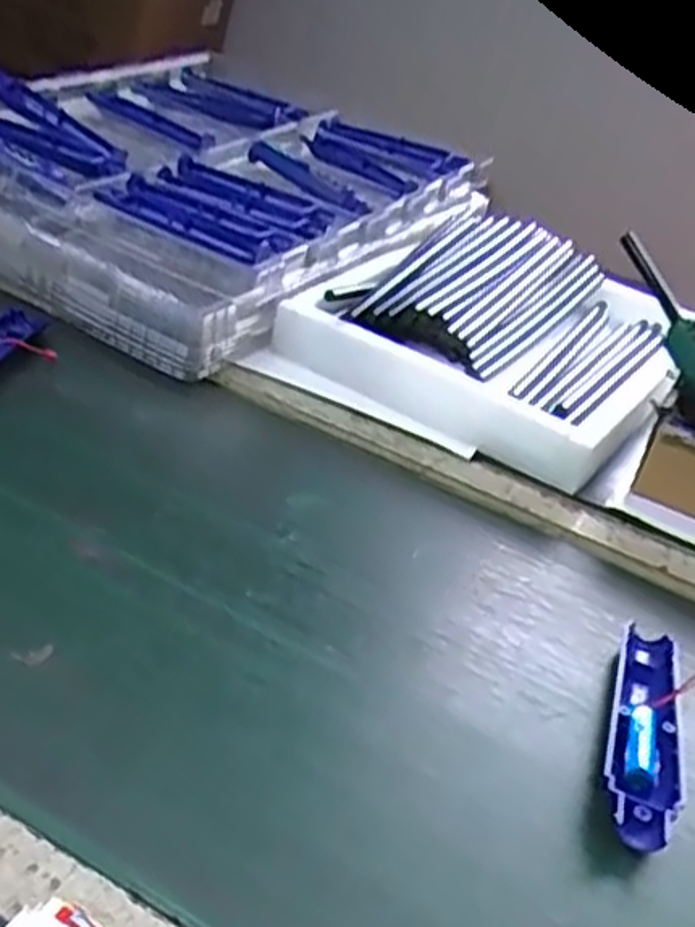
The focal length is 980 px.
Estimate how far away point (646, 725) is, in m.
0.526
